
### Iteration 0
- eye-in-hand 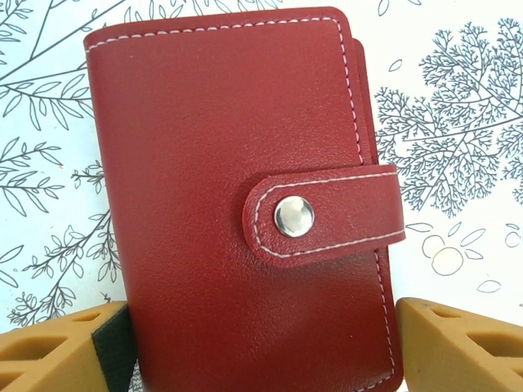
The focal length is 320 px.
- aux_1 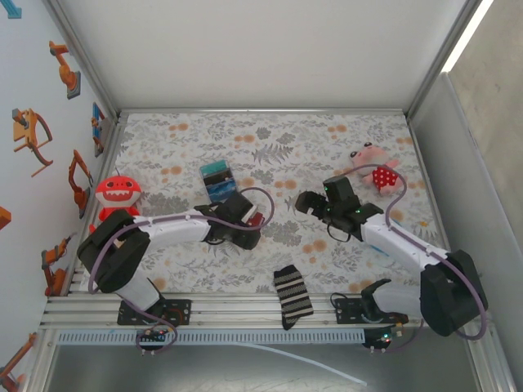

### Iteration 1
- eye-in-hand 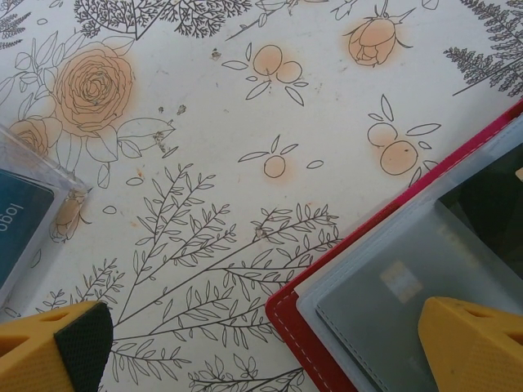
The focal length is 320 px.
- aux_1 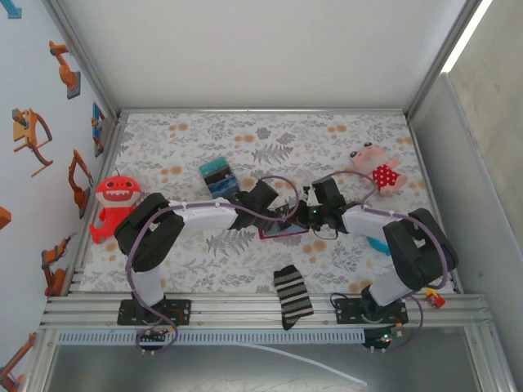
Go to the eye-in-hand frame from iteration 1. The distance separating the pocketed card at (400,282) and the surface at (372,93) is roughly 0.066 meters.
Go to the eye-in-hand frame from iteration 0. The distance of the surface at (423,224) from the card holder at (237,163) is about 0.070 meters.
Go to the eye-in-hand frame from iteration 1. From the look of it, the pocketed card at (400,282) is 0.099 meters from the camera.
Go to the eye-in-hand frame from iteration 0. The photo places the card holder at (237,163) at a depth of 0.075 meters.
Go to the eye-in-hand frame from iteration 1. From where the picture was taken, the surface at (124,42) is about 0.139 meters away.
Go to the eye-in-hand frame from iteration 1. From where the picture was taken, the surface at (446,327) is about 0.081 meters away.
